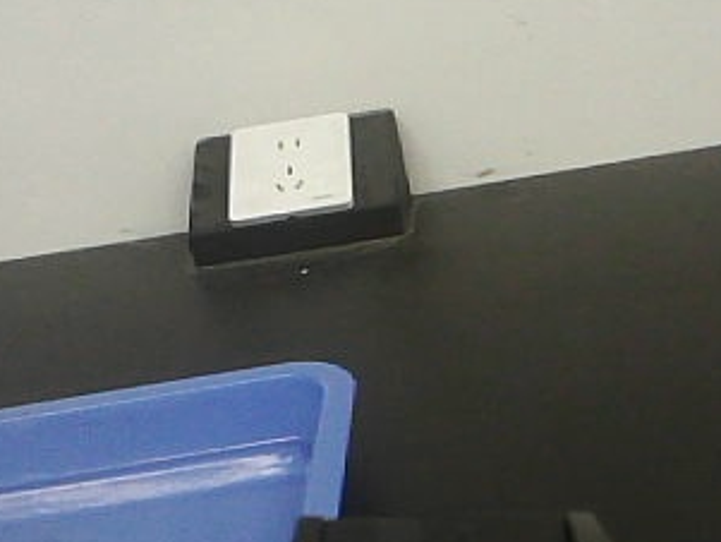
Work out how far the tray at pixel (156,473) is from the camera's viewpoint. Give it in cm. 55.3 cm, roughly.
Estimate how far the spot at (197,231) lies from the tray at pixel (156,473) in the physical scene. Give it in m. Just about 0.292 m.
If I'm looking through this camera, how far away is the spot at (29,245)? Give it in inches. That's 36.6 in.
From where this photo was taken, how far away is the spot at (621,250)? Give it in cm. Somewhere near 69.4 cm.
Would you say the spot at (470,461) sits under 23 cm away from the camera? No
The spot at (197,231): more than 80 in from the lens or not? No
